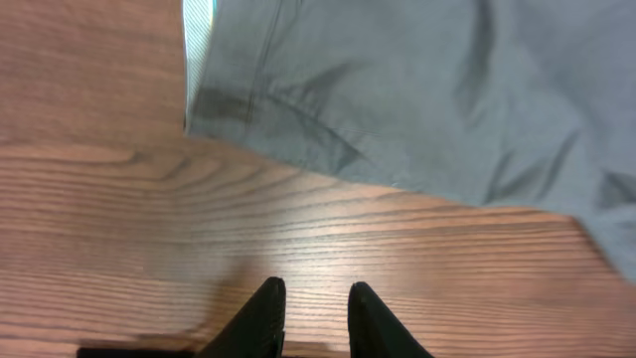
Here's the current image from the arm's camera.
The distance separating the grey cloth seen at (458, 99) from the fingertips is 23 centimeters.
